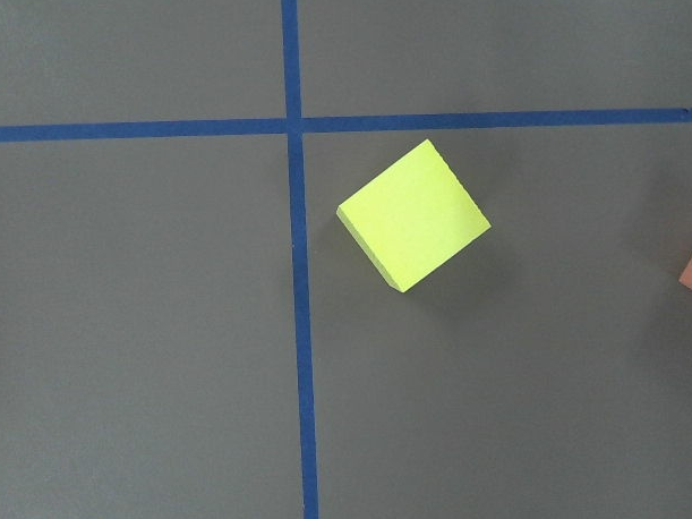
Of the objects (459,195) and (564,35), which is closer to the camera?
(459,195)

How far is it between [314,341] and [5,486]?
22.2 cm

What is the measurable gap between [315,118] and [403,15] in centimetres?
8.9

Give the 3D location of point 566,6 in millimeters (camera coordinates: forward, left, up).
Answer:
(348, -147, 169)

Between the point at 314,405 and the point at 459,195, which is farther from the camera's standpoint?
the point at 314,405

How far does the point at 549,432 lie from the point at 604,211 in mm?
155

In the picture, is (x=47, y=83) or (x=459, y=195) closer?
(x=459, y=195)

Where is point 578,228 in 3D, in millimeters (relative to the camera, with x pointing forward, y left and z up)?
(353, -157, 21)

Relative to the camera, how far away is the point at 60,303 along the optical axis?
1.114 feet

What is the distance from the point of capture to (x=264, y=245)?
13.56 inches

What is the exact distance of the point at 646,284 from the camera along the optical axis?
1.168 ft

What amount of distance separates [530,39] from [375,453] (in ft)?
0.969

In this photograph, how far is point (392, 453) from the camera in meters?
0.353

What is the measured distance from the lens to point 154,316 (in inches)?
13.48

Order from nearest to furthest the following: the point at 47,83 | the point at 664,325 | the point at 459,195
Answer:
the point at 459,195
the point at 47,83
the point at 664,325

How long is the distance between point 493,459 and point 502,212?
0.168m

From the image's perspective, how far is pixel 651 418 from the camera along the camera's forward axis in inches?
14.15

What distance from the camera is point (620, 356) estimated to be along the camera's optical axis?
0.357 m

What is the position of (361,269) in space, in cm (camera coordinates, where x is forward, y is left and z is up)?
(34.8, -1.1, -0.6)

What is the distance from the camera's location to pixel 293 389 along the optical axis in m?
0.348

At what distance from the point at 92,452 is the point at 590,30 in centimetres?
43.2

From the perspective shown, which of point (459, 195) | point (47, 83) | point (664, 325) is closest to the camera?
point (459, 195)

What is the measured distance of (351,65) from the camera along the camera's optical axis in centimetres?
34.3
